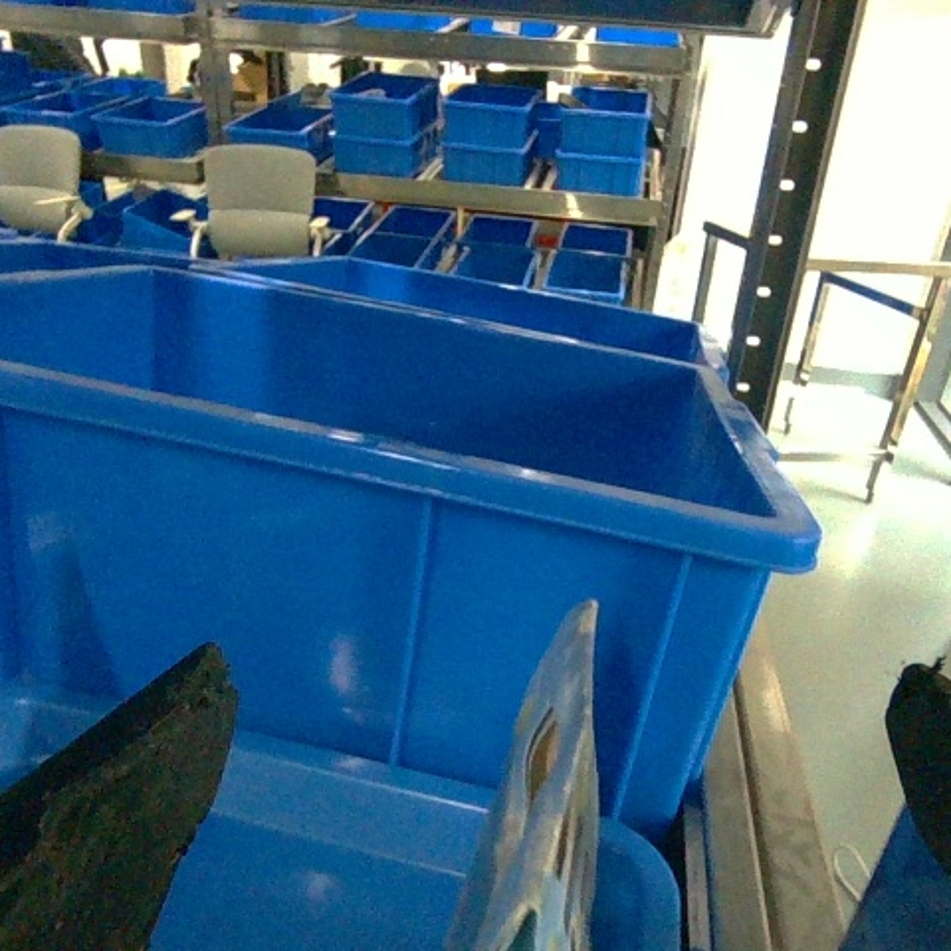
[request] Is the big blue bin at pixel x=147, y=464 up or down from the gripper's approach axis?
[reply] down
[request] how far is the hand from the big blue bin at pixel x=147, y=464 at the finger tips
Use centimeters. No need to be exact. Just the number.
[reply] 27
